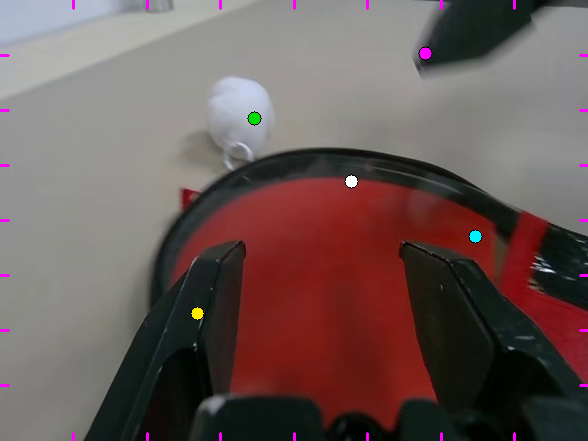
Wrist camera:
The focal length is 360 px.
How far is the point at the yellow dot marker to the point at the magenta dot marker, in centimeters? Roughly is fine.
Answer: 12
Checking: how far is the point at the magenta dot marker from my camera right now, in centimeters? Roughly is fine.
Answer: 13
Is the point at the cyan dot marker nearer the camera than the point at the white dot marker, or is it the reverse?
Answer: point at the cyan dot marker
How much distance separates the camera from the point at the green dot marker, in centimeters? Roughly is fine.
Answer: 26
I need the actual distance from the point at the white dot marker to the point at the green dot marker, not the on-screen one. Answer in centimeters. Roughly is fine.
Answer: 9
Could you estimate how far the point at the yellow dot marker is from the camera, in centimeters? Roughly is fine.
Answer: 6
